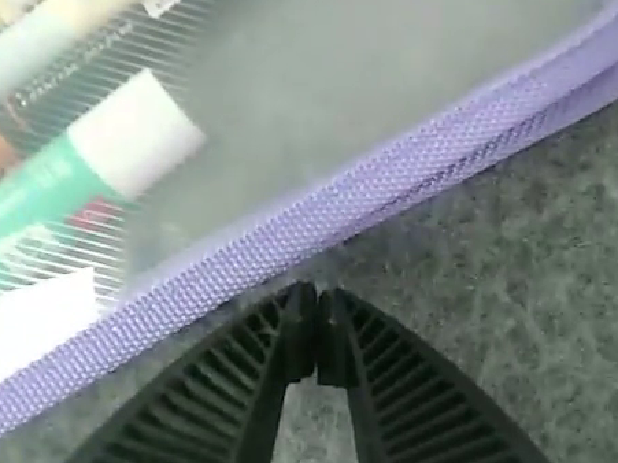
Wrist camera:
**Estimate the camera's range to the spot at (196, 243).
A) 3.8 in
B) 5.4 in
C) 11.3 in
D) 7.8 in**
B

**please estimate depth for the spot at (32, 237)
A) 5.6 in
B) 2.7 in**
A

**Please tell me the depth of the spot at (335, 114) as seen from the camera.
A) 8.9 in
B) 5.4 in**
B

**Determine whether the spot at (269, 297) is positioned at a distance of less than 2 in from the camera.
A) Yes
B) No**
B

